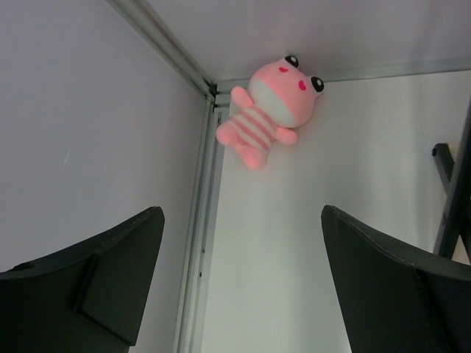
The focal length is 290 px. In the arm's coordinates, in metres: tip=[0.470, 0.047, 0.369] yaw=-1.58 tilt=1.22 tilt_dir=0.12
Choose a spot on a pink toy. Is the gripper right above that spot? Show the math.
Pink toy: at (277, 103)
Spot straight below the gripper: (315, 253)
Offset right in the picture ≈ -0.032 m
Offset up in the picture ≈ 0.228 m
Picture right, in the arm's axes = (cos(yaw), sin(yaw)) = (cos(-1.58), sin(-1.58)) = (-0.009, -1.000)
Picture up, in the arm's axes = (-sin(yaw), cos(yaw)) = (1.000, -0.009)
Move = offset right × picture right + offset up × picture up = -0.032 × (-0.009, -1.000) + 0.228 × (1.000, -0.009) = (0.228, 0.030) m
New position = tip + move = (0.470, 0.047) + (0.228, 0.030) = (0.698, 0.077) m
Length of the move = √(0.228² + 0.030²) = 0.230 m
Lined up (within 0.02 m)? 0.230 ≥ 0.02, so no
